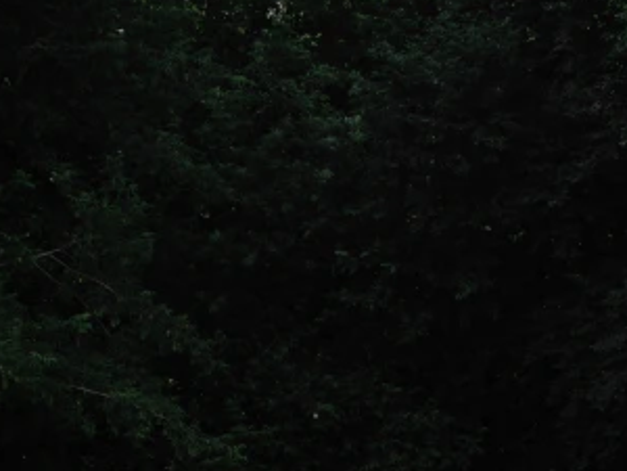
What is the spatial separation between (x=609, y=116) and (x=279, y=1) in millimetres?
9057

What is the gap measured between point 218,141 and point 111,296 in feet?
17.5

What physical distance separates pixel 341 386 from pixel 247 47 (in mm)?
7392

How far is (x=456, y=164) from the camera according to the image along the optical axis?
35002 mm

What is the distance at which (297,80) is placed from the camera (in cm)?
3844

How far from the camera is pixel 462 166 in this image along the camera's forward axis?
3490 cm

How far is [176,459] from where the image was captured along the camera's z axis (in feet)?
105

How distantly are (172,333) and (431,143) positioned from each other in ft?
18.8

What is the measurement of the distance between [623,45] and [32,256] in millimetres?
8707

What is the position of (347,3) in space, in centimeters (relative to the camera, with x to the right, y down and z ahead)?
(59, -392, 4116)

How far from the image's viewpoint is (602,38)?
35406mm

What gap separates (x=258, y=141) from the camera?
37.0 m

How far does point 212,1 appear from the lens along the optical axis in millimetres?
39903

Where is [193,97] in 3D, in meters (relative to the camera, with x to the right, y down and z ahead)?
(-1.73, -1.99, 35.18)

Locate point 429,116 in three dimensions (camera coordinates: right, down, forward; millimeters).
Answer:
(1705, -1751, 35592)

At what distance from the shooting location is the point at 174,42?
3567 centimetres

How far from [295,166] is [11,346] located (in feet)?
32.2

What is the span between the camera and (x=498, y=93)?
117ft
